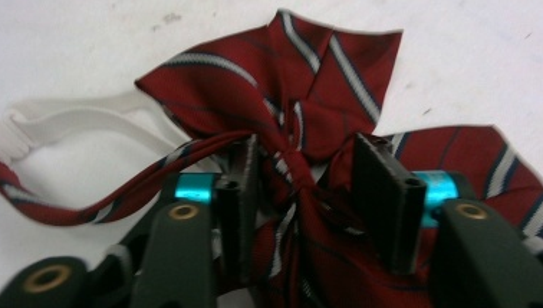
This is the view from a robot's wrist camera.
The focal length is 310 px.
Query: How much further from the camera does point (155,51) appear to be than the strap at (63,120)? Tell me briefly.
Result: Point (155,51) sits deeper in the scene than the strap at (63,120), by 3 cm.
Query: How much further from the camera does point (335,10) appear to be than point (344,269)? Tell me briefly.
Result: Point (335,10) sits deeper in the scene than point (344,269), by 8 cm.
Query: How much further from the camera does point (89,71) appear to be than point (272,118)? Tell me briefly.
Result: Point (89,71) sits deeper in the scene than point (272,118), by 4 cm.
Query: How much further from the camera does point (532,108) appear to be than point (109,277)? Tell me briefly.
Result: Point (532,108) sits deeper in the scene than point (109,277), by 8 cm.
